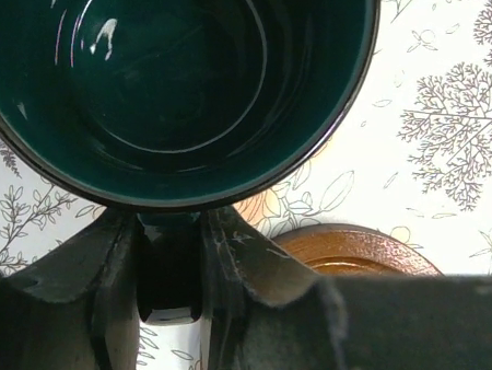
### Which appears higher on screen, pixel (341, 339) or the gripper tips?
The gripper tips

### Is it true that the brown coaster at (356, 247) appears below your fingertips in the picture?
Yes

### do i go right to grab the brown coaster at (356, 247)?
Yes

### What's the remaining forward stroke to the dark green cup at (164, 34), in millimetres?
38 millimetres

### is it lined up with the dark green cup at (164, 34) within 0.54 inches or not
No

